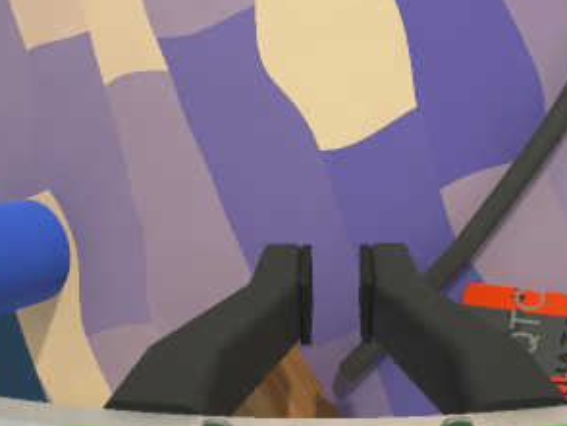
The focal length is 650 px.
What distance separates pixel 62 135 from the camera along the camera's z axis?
0.698 ft

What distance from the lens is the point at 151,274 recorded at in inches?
8.15

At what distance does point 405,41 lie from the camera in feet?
0.57

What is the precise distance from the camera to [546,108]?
16.5 cm

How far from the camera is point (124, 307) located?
0.694ft
